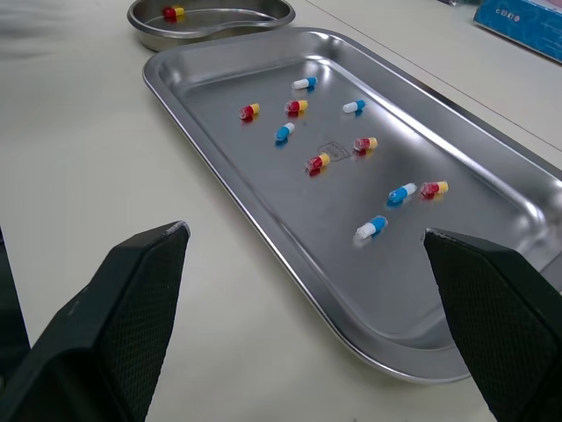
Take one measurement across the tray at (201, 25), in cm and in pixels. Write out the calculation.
Actual span ≈ 14.8 cm
Edges: (132, 25), (284, 25)
Apparent span = 284 - 132 = 152 px
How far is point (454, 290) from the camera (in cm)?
8.6
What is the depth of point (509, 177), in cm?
24.7
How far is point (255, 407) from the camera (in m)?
0.14
